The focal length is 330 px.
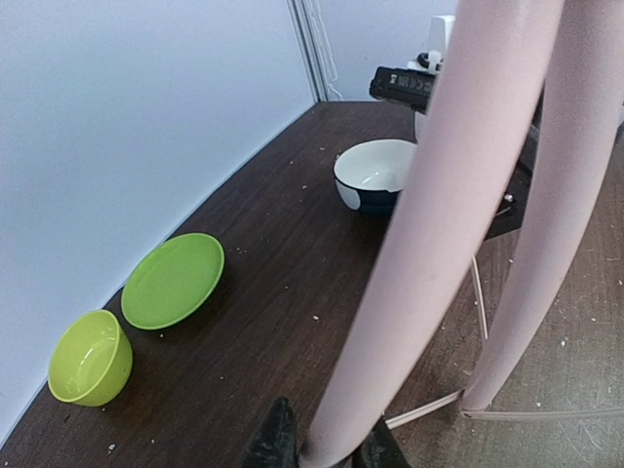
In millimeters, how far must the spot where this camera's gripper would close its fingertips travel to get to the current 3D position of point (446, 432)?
167

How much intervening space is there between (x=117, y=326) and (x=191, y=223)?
22.7 centimetres

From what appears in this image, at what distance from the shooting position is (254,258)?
388 mm

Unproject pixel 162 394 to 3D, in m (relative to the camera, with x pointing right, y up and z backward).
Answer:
(-0.157, -0.148, -0.277)

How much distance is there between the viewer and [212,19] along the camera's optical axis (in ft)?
1.524

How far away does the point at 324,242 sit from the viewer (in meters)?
0.381

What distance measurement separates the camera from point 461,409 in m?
0.212

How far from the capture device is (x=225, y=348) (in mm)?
304

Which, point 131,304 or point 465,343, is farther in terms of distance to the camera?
point 131,304

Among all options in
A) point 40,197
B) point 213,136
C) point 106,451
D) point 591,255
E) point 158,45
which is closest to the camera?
point 106,451

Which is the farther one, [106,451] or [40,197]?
[40,197]

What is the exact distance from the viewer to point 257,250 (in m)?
0.397

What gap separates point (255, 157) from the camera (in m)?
0.587

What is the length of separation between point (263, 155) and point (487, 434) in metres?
0.544

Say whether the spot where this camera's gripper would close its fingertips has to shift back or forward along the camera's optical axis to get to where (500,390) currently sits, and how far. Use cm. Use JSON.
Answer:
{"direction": "forward", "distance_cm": 12.0}

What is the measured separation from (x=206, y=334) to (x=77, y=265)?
0.228 m

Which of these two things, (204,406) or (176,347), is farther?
(176,347)

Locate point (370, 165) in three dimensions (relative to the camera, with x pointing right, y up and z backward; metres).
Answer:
(0.065, 0.101, -0.409)

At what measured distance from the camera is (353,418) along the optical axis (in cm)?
6.1

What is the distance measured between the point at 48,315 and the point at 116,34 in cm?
40.2

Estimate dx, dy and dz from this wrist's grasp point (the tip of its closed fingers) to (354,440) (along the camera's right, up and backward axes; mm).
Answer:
(7, 9, 28)

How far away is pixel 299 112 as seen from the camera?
2.370ft

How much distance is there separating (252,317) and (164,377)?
11.4 cm

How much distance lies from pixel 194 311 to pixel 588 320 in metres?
0.405

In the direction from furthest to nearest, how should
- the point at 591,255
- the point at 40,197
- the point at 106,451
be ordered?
the point at 40,197 > the point at 591,255 > the point at 106,451

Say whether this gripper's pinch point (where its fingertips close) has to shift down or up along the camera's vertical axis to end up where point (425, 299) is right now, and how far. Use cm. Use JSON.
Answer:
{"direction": "up", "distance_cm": 4.5}

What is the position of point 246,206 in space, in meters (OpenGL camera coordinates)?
(-0.109, 0.056, -0.474)
